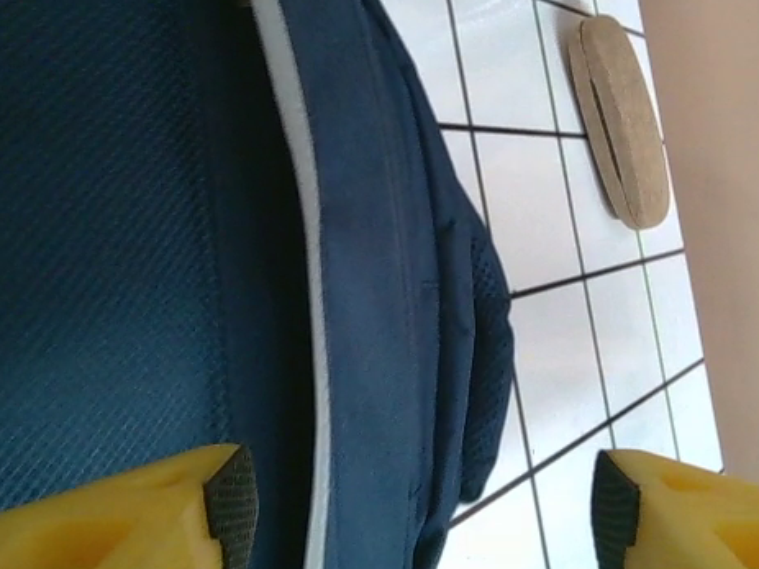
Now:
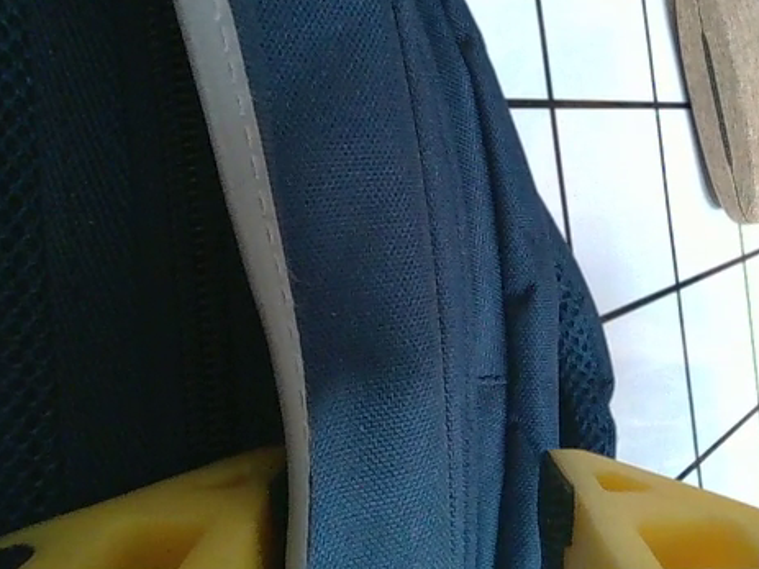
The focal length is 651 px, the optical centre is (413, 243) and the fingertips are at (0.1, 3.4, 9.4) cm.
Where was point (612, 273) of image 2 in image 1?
[525, 261]
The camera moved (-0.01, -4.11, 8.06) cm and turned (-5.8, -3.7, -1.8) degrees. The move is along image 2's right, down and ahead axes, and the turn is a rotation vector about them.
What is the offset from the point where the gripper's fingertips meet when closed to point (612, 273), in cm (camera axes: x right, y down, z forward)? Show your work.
In image 1: (525, 261)
Lens distortion: small
With the camera's turn undone = (525, 261) rotated by (5.8, 3.7, 1.8) degrees = (570, 199)
Disparity in y = 199 - 273 = -74 px
Pixels from centre = 199 - 243 = -44 px
Depth = (focal length * move down - pixels from centre * move ahead) / disparity = (651 * (-4.11) - (-44) * 8.06) / (-74) = (-2675.61 - (-354.64)) / (-74) = -2320.97 / (-74) = 31.4 cm
Right of the camera = (x - centre x) * depth / focal length = (612 - 413) * 31.4 / 651 = 9.6 cm
Down from the camera = (y - centre y) * depth / focal length = (273 - 243) * 31.4 / 651 = 1.4 cm
From the fingertips = (right, down, depth) - fingertips = (9.6, 1.4, 31.4) - (0.1, 3.4, 9.4) = (9.5, -2.0, 22.0) cm
Between the fingers? no
